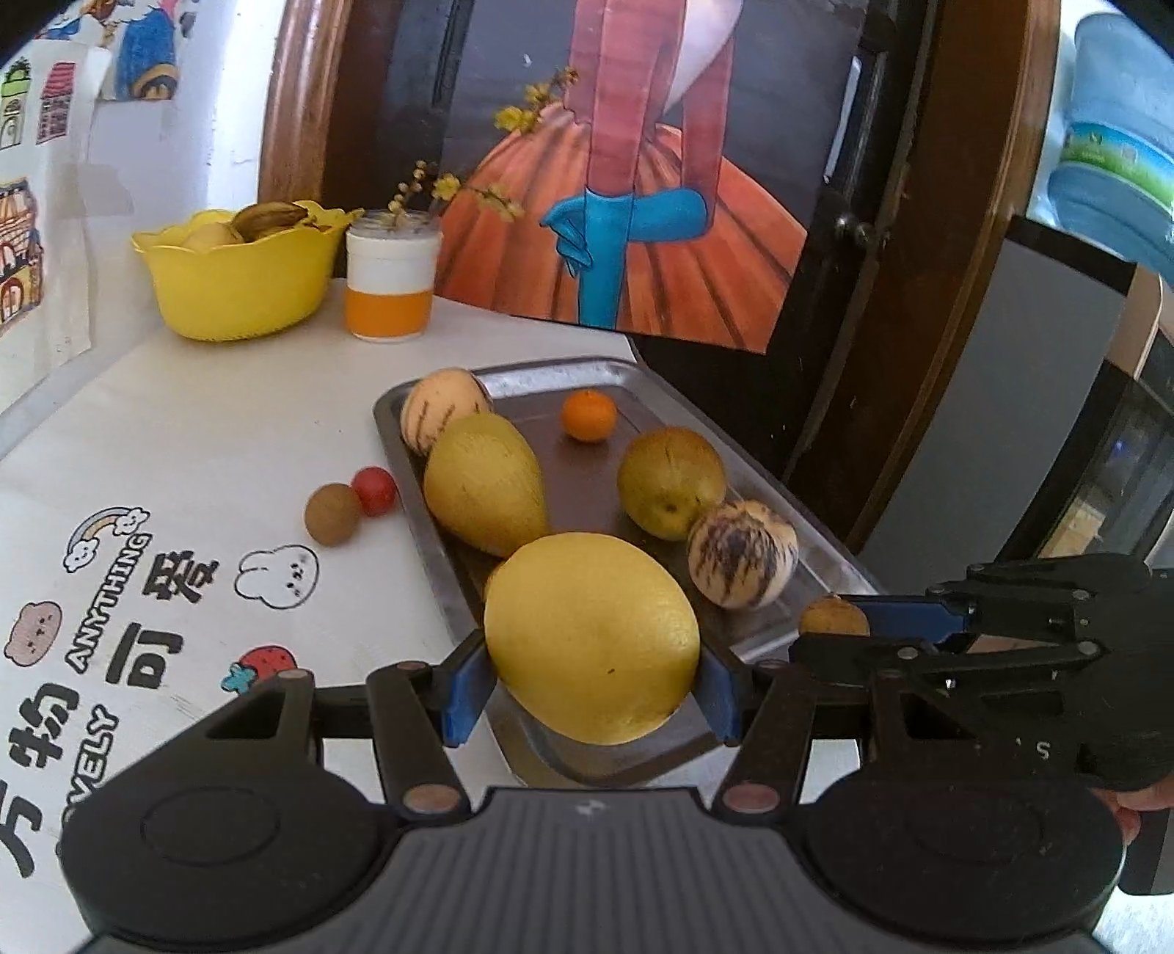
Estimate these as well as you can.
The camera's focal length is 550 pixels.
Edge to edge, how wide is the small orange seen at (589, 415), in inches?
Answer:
1.3 inches
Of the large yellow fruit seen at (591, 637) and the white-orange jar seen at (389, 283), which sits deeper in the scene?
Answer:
The white-orange jar
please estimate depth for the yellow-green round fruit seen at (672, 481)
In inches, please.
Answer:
9.7 inches
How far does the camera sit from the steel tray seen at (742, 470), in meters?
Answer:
0.316 meters
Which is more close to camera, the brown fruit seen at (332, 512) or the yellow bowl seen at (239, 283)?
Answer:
The brown fruit
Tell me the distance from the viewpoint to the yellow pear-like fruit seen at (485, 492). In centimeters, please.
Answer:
22.1 centimeters
